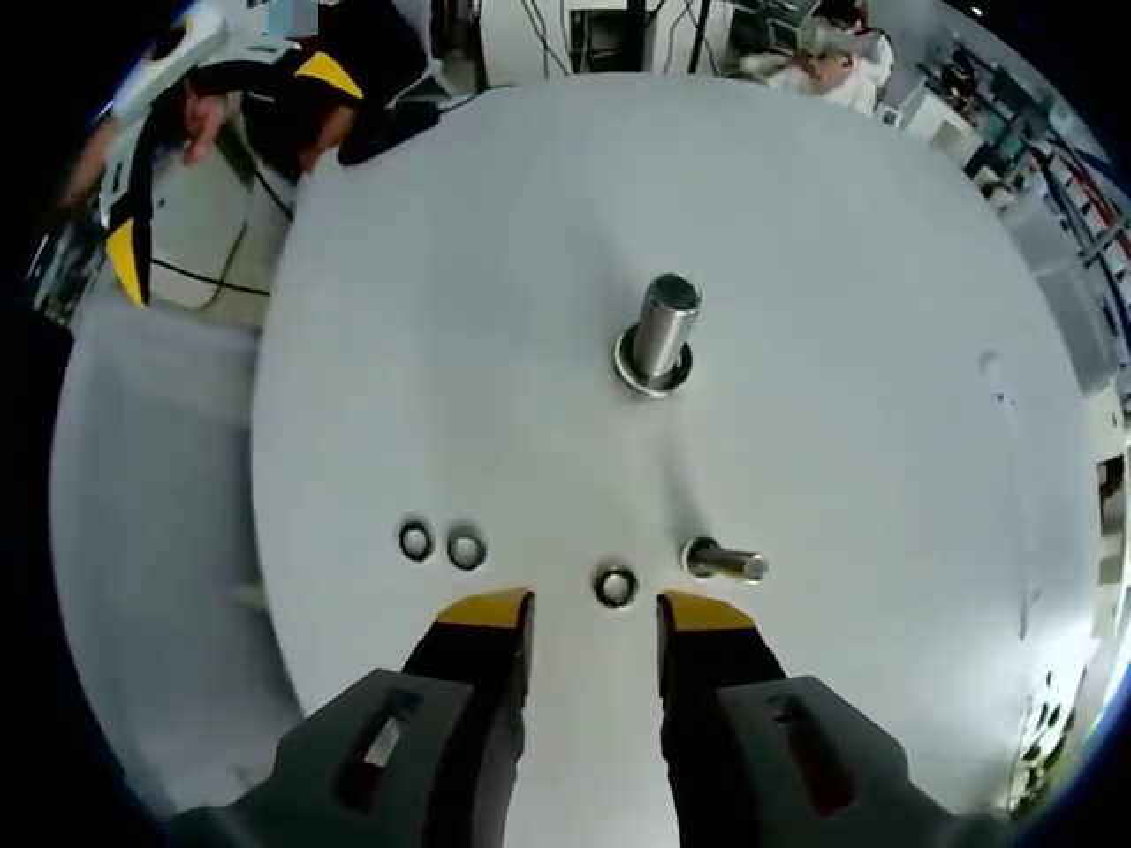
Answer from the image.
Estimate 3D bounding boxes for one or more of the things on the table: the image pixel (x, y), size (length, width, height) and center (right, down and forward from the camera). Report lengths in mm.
small metal bolt: [654, 357]; [34, 24, 67]; [36, -30, 145] mm

